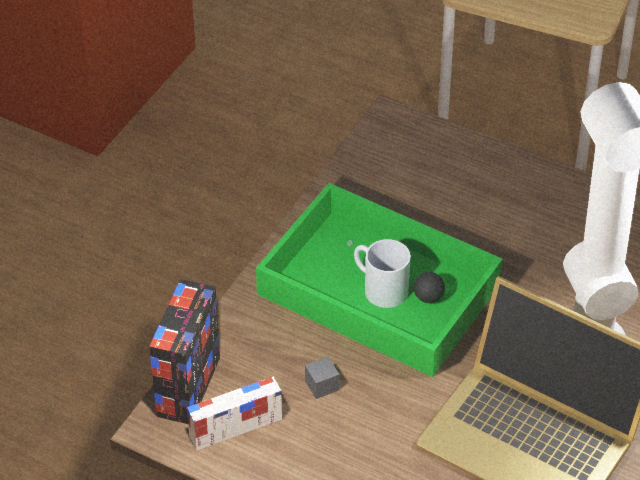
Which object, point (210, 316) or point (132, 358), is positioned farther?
point (132, 358)

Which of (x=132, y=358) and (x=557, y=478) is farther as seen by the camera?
(x=132, y=358)

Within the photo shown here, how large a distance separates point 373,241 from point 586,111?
2.332 ft

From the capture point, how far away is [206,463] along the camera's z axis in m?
3.355

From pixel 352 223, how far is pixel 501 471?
648 millimetres

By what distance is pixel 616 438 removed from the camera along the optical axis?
11.074 feet

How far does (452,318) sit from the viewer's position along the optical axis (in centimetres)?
348.1

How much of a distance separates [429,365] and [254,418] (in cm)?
33.6

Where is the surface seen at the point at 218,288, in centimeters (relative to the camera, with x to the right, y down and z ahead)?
(-24.8, 11.8, 468.3)

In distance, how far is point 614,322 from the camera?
11.309 feet

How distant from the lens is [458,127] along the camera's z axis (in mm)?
3926

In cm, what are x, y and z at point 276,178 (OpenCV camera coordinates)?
(-11.2, -15.8, 493.8)

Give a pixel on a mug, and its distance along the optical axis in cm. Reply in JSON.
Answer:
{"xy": [385, 272], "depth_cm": 352.1}

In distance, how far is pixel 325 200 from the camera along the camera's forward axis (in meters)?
3.704

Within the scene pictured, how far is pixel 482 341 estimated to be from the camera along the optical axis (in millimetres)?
3458

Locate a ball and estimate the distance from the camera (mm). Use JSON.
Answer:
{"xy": [429, 287], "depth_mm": 3559}

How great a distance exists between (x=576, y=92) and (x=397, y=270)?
1780mm

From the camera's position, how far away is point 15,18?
15.655 feet

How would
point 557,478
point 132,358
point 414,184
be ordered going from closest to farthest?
point 557,478 → point 414,184 → point 132,358
